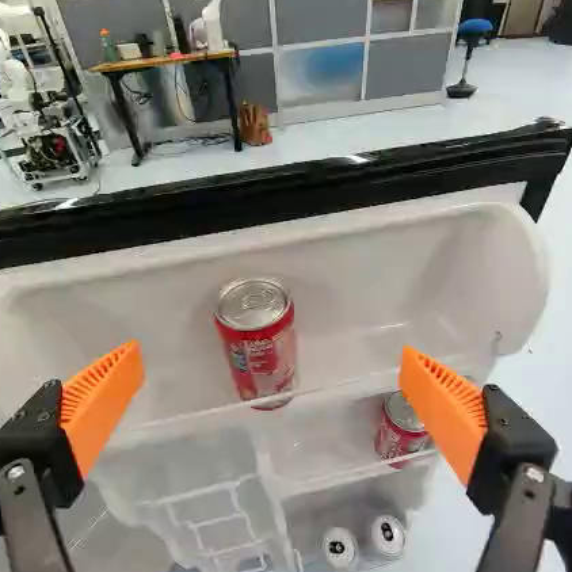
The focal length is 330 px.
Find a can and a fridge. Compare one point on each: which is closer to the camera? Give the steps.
Can: pixel (254, 317), depth ≈ 21.5 cm
Fridge: pixel (399, 247), depth ≈ 24.9 cm
Comparison: 21.5 < 24.9
Answer: can
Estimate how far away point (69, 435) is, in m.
0.12
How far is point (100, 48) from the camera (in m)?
2.51
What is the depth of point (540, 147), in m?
0.21
